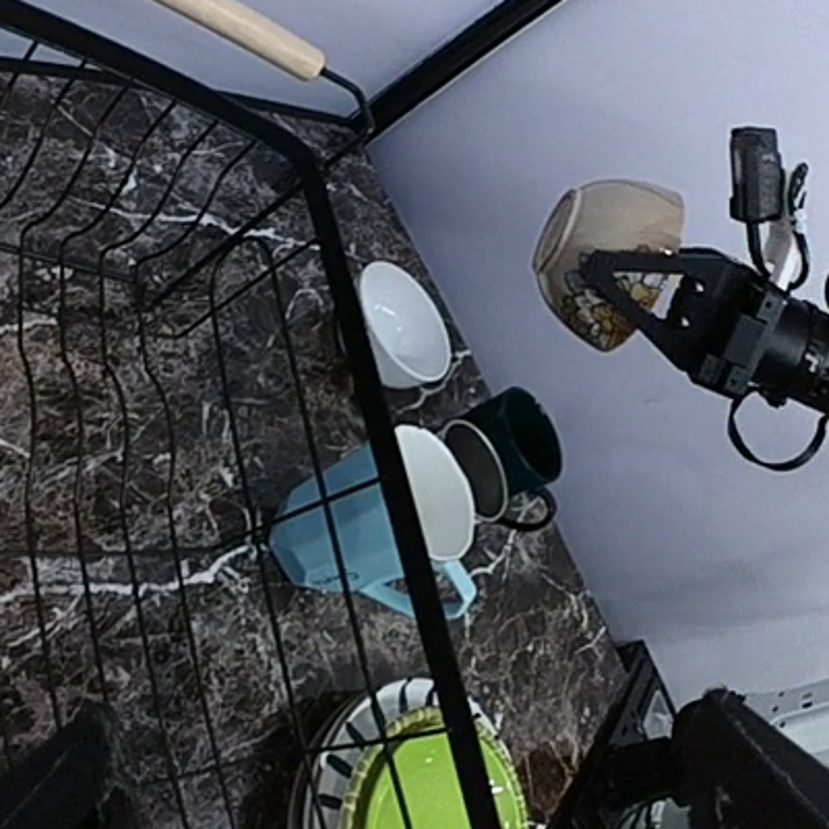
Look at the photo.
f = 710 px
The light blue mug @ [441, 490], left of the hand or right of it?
right
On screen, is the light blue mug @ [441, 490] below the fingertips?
no
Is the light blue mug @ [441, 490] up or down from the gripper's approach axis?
down
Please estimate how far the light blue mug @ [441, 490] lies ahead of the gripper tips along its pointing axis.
approx. 0.28 m
